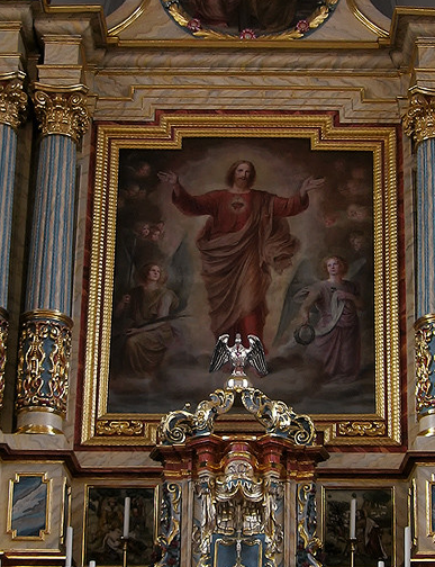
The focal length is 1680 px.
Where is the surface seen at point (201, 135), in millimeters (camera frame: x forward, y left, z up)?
(14400, 134, 1265)

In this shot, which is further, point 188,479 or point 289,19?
point 289,19

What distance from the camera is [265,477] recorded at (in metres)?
11.6

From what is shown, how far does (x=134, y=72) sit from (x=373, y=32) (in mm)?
2104

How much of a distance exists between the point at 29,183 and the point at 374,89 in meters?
3.07

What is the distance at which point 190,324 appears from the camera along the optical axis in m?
13.7

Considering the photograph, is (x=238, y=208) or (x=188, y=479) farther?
(x=238, y=208)

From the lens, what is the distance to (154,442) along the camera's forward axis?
1293 cm

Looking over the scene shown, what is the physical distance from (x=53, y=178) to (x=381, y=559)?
13.7 feet

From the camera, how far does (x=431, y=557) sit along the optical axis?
39.9ft

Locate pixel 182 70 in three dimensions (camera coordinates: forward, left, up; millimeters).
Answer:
(14560, 301, 1841)

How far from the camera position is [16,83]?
13.8 metres

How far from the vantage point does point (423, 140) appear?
45.5ft

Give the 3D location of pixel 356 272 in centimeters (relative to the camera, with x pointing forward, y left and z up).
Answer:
(1385, -115, 9)

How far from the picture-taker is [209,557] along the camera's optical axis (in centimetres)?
1137

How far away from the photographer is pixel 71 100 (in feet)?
45.9

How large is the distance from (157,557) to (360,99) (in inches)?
187

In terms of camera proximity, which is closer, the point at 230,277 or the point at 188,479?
the point at 188,479

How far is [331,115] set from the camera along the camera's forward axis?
14.4m

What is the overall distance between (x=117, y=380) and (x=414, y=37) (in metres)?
3.82

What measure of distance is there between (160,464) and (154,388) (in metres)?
0.75
